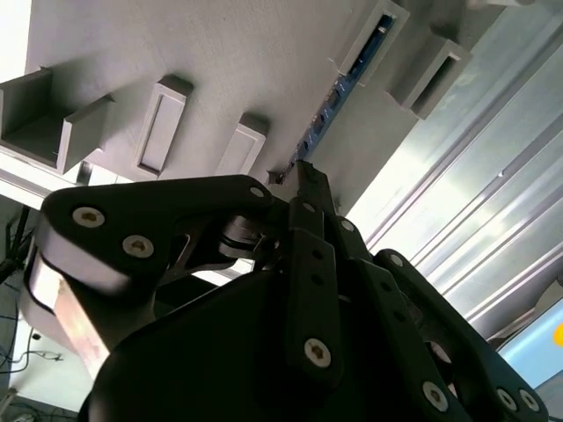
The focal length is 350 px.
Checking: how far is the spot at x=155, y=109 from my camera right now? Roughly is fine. Roughly 0.19 m.
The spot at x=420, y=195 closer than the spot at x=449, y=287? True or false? True.
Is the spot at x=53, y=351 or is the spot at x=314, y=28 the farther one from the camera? The spot at x=53, y=351.
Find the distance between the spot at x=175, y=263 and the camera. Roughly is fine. Roughly 0.10 m.
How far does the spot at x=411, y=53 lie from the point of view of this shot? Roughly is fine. Roughly 0.18 m.
